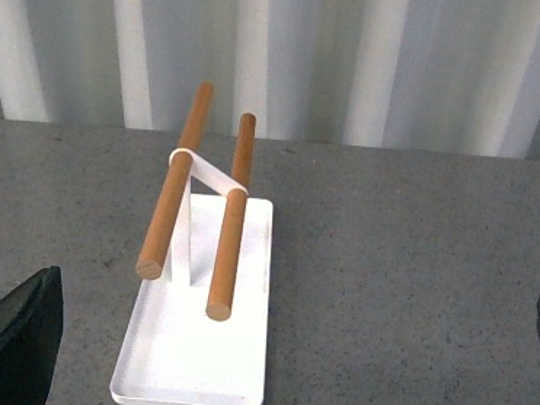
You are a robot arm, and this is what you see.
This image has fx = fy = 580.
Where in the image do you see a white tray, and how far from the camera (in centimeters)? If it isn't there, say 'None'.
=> 192,359, 43.1 cm
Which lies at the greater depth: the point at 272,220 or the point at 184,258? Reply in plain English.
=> It's the point at 272,220.
